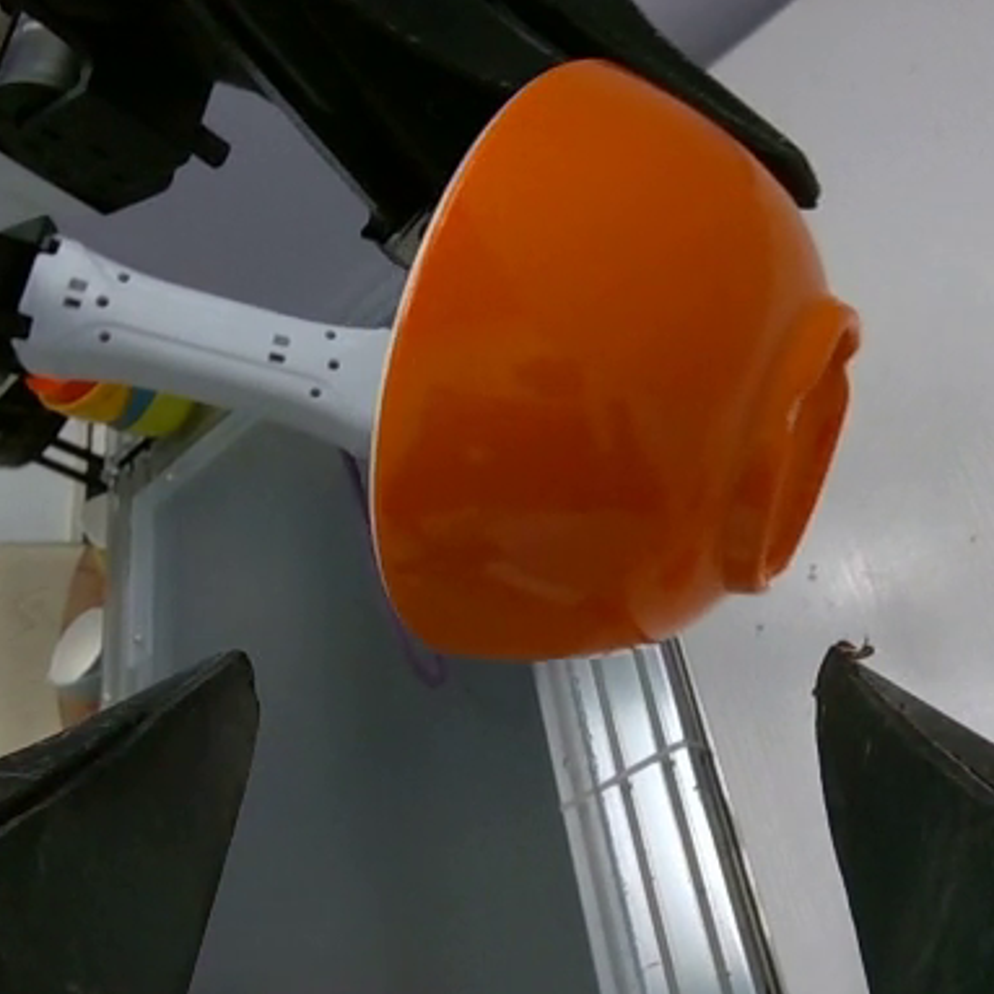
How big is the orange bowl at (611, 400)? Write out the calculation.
True span ≈ 9.8 cm
Edge pixels: (519, 657), (707, 123)
Apparent span = sqrt((707 - 519)^2 + (657 - 123)^2) = 566 px
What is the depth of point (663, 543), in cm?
16.4
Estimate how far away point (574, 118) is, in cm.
16.0
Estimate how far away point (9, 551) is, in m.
1.573
